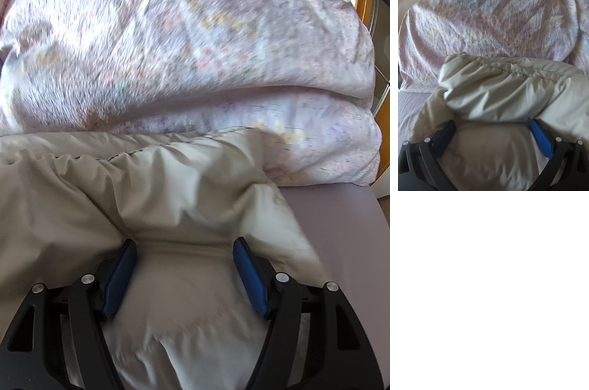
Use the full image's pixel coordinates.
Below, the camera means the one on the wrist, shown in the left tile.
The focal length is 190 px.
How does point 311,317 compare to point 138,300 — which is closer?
point 311,317

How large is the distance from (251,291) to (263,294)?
0.036 ft

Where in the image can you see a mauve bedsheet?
[350,255]

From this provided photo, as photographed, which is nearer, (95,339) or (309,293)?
(95,339)

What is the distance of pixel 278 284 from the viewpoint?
0.067 m

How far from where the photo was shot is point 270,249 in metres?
0.100

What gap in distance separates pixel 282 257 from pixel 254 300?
0.120 ft

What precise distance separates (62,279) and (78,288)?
2.4cm

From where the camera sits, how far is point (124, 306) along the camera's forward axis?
7.3 cm

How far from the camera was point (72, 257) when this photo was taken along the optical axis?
0.077 metres

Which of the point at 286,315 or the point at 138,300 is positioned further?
the point at 138,300

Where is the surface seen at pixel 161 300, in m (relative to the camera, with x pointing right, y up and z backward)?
(-0.016, -0.053, -0.081)

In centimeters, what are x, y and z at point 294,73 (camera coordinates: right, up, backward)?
(8.7, 10.3, -11.6)

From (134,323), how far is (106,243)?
47 mm

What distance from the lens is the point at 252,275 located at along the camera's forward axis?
3.15 inches

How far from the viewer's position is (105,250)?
9.1 cm

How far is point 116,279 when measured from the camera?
0.073m

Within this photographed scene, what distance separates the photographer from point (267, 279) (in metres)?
0.073
